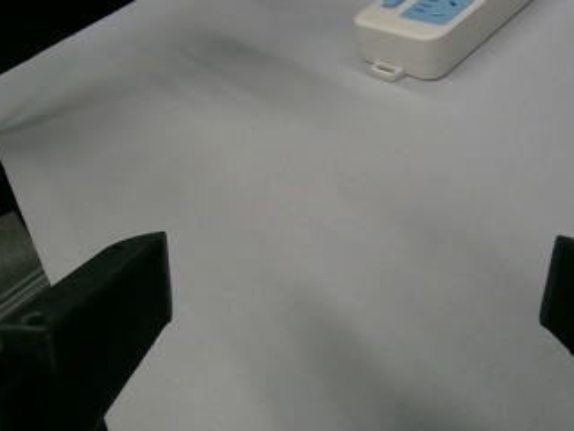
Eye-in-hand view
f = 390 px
I need to know which of the surface at column 569, row 334 and the surface at column 140, row 123 is farther from the camera.
surface at column 140, row 123
Checking: how far is the surface at column 418, row 90 from my camera right now? Give it in centimeters. No need to be exact.
23
Who's closer to the camera, the surface at column 535, row 354 or the surface at column 487, row 83?
surface at column 535, row 354
What distance separates the surface at column 253, row 124 from the camera? Give it in centimeters. No need to be exact.
26
